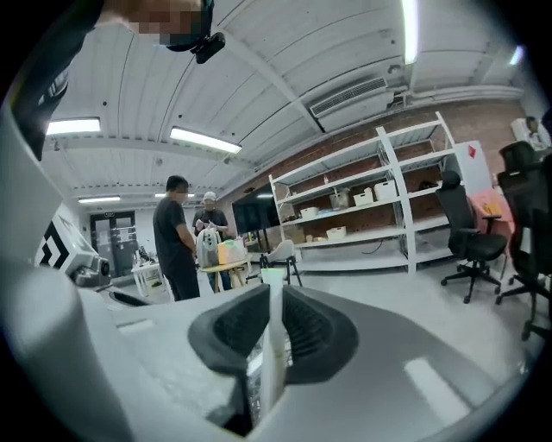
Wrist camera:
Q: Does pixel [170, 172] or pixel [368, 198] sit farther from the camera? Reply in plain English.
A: My answer is pixel [170, 172].
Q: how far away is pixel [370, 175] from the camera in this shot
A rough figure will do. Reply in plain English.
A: It's 5 feet away.
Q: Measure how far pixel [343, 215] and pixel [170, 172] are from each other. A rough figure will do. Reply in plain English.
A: Approximately 14 feet.
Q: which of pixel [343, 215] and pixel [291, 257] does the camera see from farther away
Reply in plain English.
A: I think pixel [343, 215].
